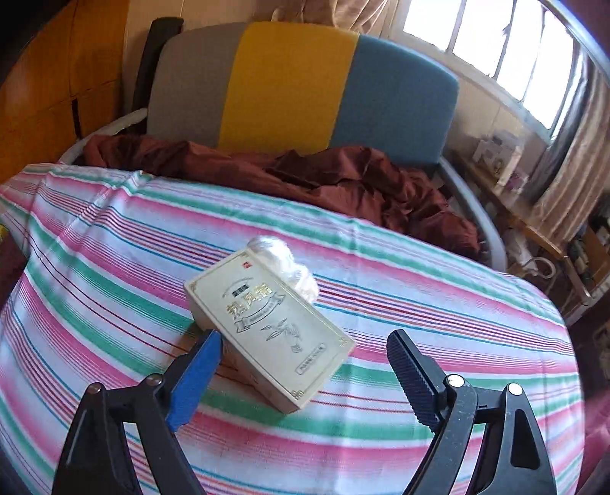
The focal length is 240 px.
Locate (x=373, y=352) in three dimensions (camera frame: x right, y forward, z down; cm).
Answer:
(5.7, 17.5, 7.0)

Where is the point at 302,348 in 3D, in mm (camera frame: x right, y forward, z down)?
(-1, 118, 43)

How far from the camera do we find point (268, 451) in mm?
113

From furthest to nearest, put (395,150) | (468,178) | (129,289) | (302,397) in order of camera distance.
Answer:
(468,178)
(395,150)
(129,289)
(302,397)

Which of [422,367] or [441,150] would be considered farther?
[441,150]

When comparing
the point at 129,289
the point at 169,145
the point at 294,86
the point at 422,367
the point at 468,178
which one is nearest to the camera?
the point at 422,367

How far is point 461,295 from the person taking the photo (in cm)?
23.9

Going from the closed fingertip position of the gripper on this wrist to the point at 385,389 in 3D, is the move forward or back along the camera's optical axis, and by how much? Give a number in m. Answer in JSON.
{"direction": "forward", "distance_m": 0.026}

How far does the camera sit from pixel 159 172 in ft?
0.941

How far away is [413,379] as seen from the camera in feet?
0.252

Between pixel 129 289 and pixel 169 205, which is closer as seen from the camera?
pixel 129 289

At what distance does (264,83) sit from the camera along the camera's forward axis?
0.569 meters

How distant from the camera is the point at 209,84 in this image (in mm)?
576

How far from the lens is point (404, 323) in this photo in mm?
199

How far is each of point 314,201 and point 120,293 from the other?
9.76 inches

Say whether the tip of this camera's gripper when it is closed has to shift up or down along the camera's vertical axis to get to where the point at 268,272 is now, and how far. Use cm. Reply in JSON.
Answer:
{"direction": "up", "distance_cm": 3.2}

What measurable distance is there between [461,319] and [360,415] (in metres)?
0.162

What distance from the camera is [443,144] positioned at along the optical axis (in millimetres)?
606

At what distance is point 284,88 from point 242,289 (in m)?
0.721

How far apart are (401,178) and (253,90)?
1.824 ft

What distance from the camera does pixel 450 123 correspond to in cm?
56.1

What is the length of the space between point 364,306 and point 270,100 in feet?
2.322

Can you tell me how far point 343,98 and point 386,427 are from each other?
30.45 inches

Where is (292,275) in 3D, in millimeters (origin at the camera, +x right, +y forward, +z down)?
(-7, 166, 7)

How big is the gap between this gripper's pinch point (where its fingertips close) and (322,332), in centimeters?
1.0

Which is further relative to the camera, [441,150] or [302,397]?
[441,150]

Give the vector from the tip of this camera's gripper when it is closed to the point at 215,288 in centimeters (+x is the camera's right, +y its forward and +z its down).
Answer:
(-5.2, 0.1, -2.3)
